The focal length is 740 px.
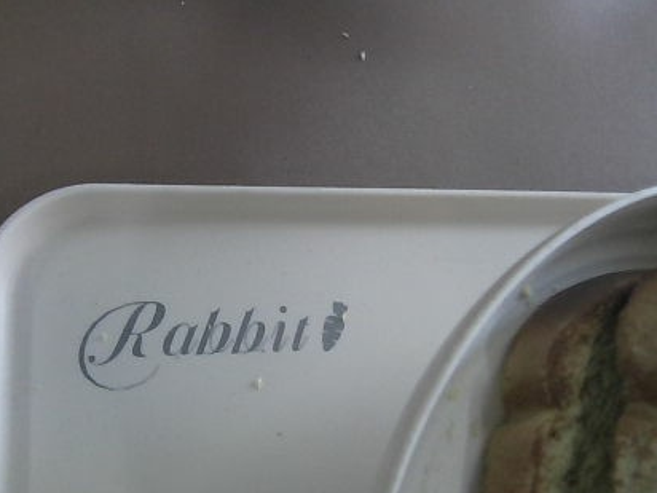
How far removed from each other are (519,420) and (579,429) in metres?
0.014

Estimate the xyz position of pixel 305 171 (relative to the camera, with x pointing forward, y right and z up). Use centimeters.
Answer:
(26.3, -0.8, 2.7)

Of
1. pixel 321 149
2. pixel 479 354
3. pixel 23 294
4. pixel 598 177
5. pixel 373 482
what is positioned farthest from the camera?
pixel 598 177

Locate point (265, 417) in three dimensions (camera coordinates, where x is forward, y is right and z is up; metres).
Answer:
(0.240, -0.020, -0.055)

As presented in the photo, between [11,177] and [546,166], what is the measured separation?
7.65 inches

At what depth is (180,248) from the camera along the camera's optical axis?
0.244 meters

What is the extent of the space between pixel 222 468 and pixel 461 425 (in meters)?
0.091

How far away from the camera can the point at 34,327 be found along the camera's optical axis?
22.5 centimetres

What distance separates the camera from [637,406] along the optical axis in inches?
6.60

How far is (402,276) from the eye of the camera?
263mm

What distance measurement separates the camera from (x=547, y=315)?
180 mm

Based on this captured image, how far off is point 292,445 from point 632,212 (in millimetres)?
125

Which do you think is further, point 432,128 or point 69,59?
point 432,128

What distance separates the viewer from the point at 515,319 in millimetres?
183

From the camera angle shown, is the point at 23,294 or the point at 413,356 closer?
the point at 23,294

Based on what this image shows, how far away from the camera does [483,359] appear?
7.05 inches

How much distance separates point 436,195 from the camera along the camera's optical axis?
266mm

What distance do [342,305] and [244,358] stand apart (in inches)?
1.51

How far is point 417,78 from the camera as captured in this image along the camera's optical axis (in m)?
0.284

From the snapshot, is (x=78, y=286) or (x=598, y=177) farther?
(x=598, y=177)

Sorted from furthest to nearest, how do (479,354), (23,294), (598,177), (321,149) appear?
(598,177) → (321,149) → (23,294) → (479,354)

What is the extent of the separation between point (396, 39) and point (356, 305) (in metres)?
0.105

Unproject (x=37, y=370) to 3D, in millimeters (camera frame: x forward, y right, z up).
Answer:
(223, -89, -38)
